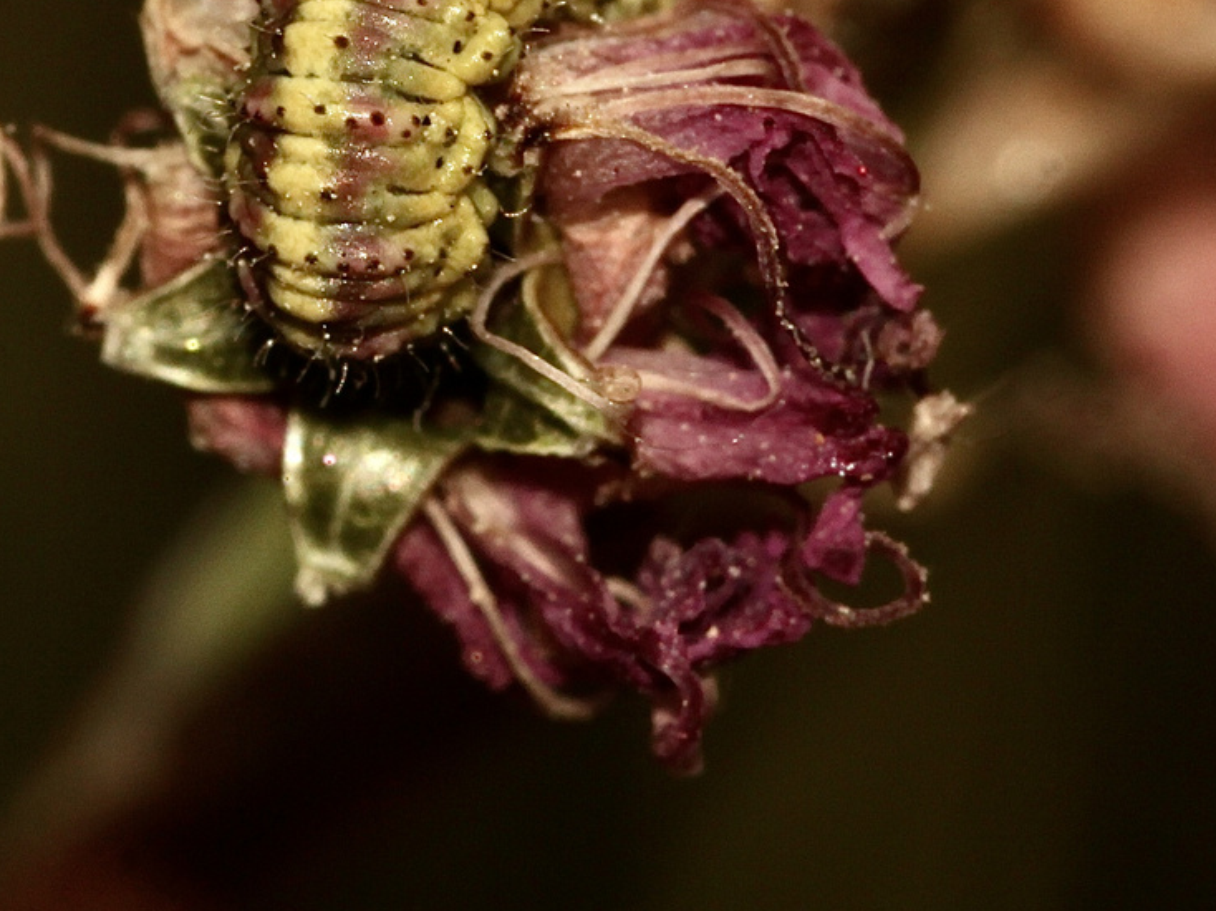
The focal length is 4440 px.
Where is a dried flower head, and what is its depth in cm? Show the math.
Pixel: (580, 325)
Edges: (149, 60), (923, 575)
Apparent size = sqrt((923 - 149)**2 + (575 - 60)**2) = 930 px
Real size ~ 1.4 cm
Distance from the camera = focal length * real size / apparent size = 4440 * 1.4 / 930 = 6.7 cm
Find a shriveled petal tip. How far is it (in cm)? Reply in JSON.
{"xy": [744, 178], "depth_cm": 6.8}
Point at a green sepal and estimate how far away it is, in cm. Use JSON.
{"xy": [355, 494], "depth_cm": 6.9}
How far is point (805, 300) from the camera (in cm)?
7.0
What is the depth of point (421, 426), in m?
0.07
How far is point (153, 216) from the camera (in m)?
0.07
